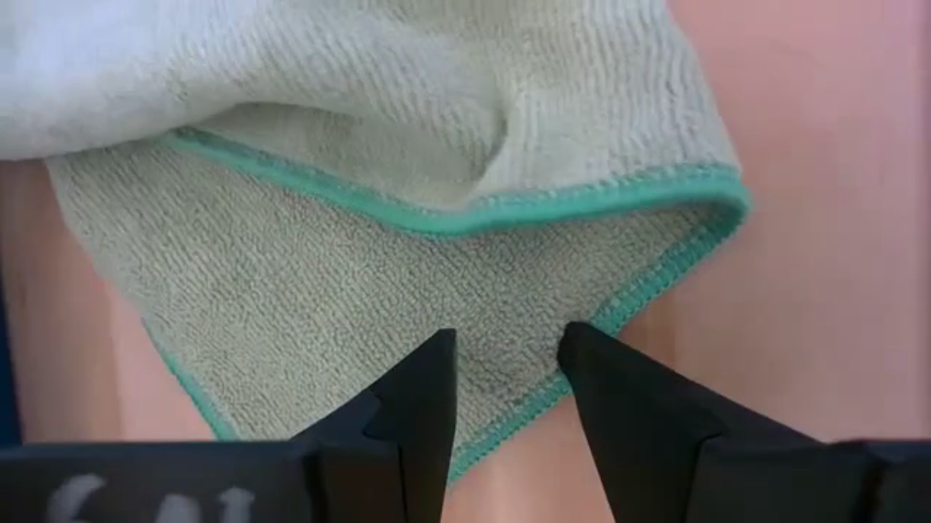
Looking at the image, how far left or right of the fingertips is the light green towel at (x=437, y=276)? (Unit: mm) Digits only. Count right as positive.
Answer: -18
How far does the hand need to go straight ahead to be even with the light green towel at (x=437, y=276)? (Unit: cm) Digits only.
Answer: 1.4
